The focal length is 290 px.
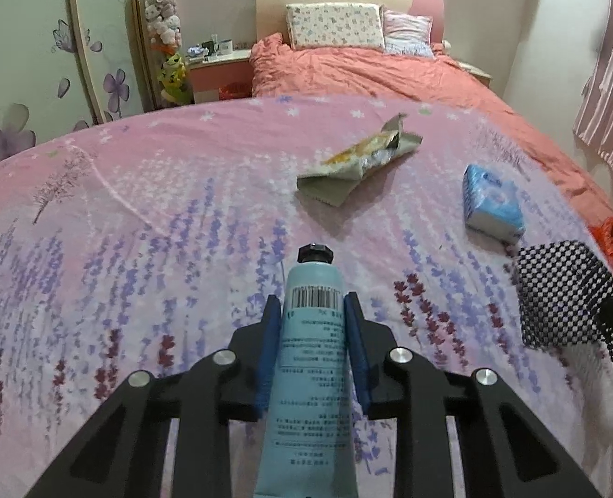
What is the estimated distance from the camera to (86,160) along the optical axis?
10.15 inches

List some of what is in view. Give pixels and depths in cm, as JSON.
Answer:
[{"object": "blue tube", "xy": [310, 378], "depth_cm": 8.9}, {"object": "blue tissue pack", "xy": [494, 204], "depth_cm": 19.0}, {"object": "bed", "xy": [129, 220], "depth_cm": 19.7}, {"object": "crumpled snack wrapper", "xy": [362, 160], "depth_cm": 20.8}]

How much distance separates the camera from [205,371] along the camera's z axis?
68 mm

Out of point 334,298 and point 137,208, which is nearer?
point 334,298

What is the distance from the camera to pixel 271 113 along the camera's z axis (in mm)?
313

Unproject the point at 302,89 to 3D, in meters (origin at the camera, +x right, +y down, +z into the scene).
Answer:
(-0.020, -0.627, 1.005)

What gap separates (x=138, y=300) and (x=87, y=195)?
15.2 cm

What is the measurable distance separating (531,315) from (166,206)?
284 mm

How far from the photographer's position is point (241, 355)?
7.8cm

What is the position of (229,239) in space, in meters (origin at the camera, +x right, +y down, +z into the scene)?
(-0.052, -0.006, 0.188)

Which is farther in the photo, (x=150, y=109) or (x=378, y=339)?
(x=150, y=109)

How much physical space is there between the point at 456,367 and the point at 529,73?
319.7cm

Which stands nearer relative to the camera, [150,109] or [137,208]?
[137,208]

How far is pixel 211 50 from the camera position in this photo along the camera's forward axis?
4.924 ft

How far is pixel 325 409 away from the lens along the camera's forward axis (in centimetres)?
8.2

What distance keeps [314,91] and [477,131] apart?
83.6cm

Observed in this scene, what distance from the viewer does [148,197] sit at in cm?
21.4

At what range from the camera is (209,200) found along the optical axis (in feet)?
0.70
